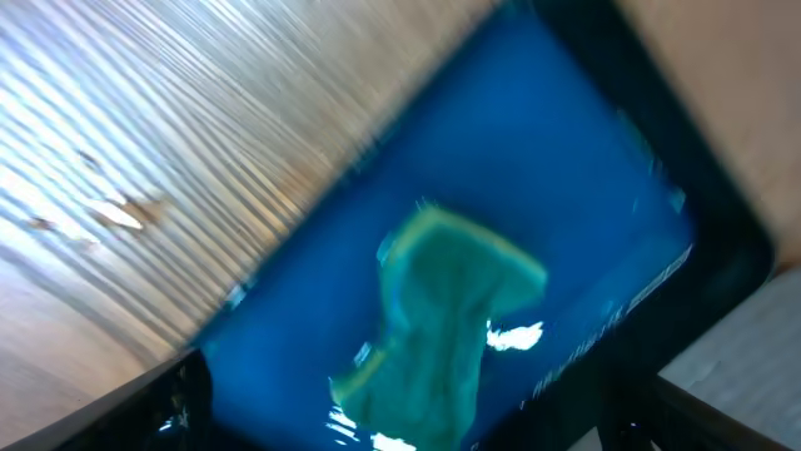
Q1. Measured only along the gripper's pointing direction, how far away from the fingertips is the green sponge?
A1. Approximately 7.9 centimetres

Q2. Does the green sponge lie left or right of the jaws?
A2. Right

